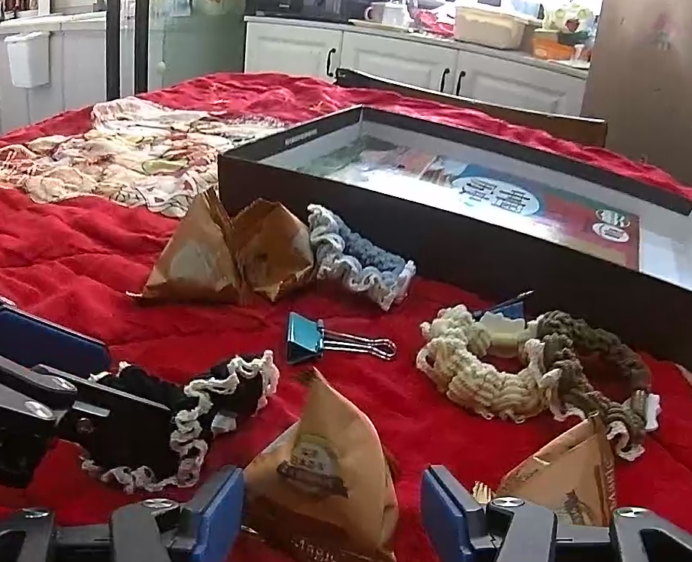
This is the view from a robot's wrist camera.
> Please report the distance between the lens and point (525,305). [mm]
295 mm.
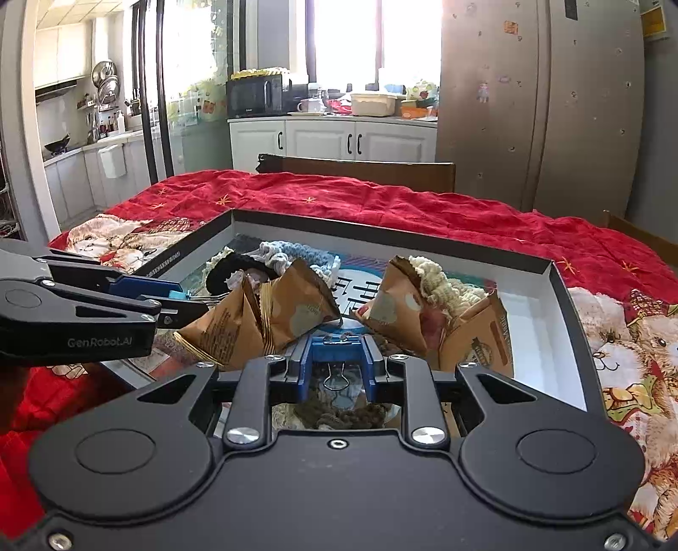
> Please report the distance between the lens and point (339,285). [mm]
254 mm.
